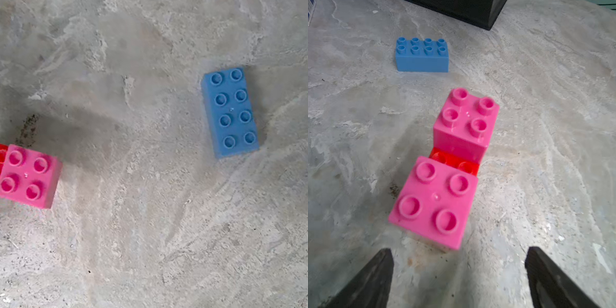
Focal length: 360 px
Please tell me the depth of the blue brick at [229, 114] as seen from the camera. Report lengths in cm. Answer in a sentence. Looking through the camera, the blue brick at [229, 114] is about 28.6 cm away.
Where along the depth axis is pixel [228, 63], counting from the camera? Report lengths in cm. Answer in a sentence. The range from the camera to pixel [228, 63] is 31.4 cm.
How far into the scene is pixel [106, 95], counting from the camera? Report lengths in cm. Answer in a sentence. The distance from the camera to pixel [106, 95] is 30.5 cm.
